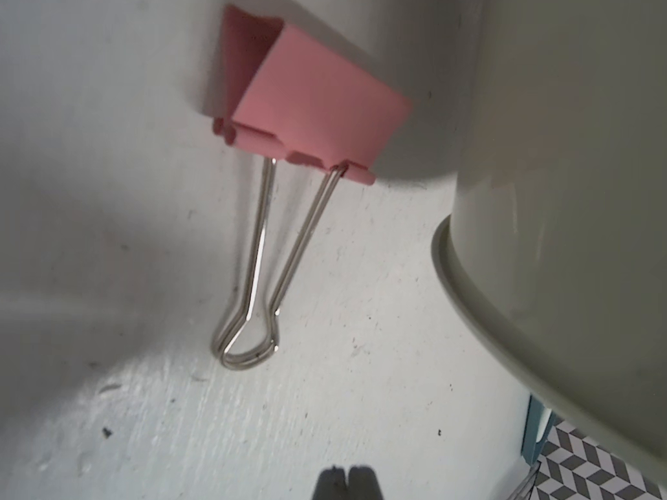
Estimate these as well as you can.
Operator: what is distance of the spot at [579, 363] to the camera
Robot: Around 3.3 in
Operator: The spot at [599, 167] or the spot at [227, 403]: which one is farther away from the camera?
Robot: The spot at [227, 403]
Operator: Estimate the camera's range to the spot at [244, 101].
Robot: Around 3.4 in
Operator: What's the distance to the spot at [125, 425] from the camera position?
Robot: Around 4.0 in
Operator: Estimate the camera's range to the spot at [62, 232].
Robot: Around 3.1 in
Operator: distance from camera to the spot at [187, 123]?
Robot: Around 3.5 in
